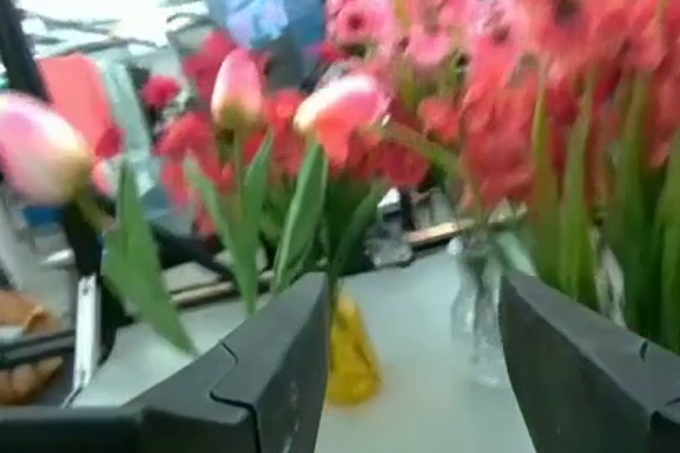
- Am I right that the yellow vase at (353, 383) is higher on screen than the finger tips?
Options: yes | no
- no
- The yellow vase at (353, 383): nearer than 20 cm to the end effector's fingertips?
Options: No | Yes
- No
